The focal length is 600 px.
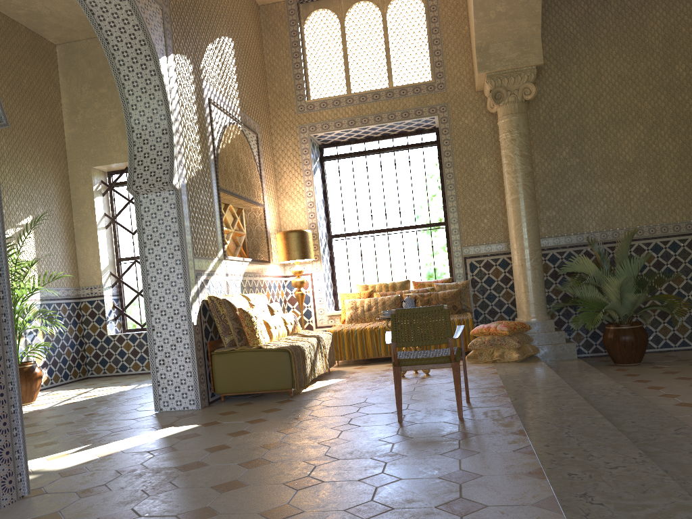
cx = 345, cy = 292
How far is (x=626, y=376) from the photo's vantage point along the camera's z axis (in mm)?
9782

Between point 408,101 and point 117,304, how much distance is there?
8.40 meters

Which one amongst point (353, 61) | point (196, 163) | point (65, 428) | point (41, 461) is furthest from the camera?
point (353, 61)

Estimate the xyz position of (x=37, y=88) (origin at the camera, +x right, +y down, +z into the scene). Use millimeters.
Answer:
(-6928, -4583, 13437)

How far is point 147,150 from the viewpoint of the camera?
8433 millimetres

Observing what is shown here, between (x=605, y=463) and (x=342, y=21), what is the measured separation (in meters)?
11.6

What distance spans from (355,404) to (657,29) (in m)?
9.91

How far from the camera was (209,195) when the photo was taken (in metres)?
9.48

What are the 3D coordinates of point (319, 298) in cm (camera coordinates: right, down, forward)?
(-59, 12, 1318)

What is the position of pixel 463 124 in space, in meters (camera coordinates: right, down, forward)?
(2.46, -3.55, 12.57)

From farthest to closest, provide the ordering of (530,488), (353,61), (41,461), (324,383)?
1. (353,61)
2. (324,383)
3. (41,461)
4. (530,488)

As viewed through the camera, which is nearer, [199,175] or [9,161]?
[199,175]

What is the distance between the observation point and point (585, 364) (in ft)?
33.5

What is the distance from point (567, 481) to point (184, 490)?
2.89 meters

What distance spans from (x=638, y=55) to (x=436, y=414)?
9429 millimetres

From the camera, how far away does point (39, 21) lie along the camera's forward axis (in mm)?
13049

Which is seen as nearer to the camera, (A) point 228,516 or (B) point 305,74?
(A) point 228,516

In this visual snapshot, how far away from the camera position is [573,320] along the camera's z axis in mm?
10885

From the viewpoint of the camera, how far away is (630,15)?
11936mm

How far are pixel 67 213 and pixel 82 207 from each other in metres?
0.37

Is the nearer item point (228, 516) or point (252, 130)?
point (228, 516)

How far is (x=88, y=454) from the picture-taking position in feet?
20.7

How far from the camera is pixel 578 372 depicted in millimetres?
9480
